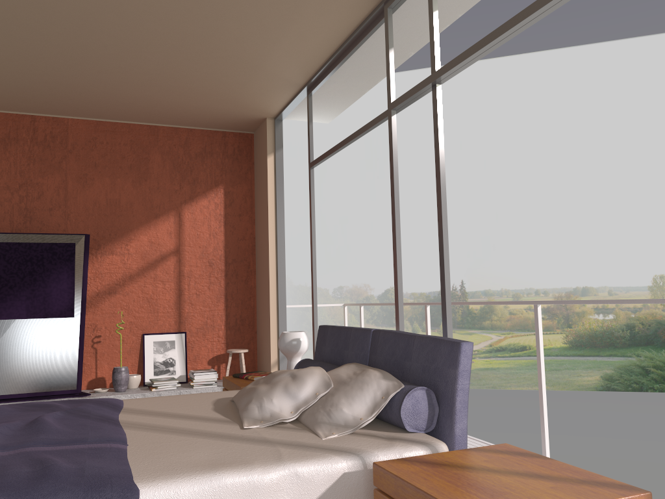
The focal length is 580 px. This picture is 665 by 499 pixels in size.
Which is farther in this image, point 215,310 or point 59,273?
point 215,310

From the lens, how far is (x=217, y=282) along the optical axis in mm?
6582

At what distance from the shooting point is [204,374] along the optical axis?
594cm

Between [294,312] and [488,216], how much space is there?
8772mm

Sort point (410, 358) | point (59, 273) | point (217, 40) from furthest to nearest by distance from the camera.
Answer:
point (59, 273) > point (217, 40) > point (410, 358)

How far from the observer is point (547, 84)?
71.4ft

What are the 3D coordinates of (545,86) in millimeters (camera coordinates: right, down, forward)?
(8045, -6178, 21785)

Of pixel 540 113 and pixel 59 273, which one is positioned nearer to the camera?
pixel 59 273

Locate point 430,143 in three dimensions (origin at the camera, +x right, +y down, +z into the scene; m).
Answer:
(3.90, -4.23, 22.96)

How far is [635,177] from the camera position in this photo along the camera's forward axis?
20602 mm

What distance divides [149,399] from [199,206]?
11.5 ft

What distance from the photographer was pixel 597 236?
820 inches

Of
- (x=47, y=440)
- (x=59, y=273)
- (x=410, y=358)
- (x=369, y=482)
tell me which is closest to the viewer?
(x=369, y=482)

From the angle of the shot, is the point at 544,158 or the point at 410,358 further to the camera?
the point at 544,158

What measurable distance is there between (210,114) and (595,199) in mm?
18319

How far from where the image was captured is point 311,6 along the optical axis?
4.00 metres

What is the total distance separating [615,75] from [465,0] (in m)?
20.1

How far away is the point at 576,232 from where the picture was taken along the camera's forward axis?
21057mm

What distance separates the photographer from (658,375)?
65.3 ft

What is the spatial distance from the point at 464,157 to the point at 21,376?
19.5 m

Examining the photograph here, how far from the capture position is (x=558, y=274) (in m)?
21.1

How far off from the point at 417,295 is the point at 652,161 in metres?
9.66

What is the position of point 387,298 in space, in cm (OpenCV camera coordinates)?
(219, 196, 2300)
